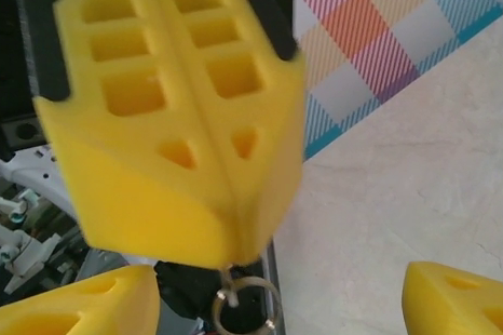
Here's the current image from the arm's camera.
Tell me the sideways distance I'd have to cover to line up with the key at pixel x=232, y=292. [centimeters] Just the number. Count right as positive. -5
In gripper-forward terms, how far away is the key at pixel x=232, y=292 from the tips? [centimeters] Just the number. 29
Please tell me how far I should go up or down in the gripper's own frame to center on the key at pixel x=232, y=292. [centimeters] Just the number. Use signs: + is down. 32
